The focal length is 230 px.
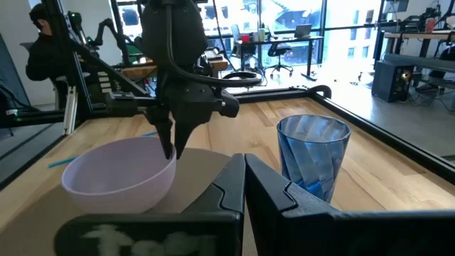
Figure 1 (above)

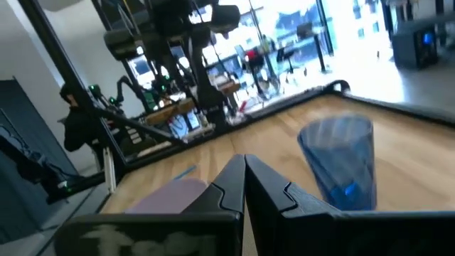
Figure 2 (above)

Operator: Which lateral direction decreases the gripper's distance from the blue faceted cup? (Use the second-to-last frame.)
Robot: right
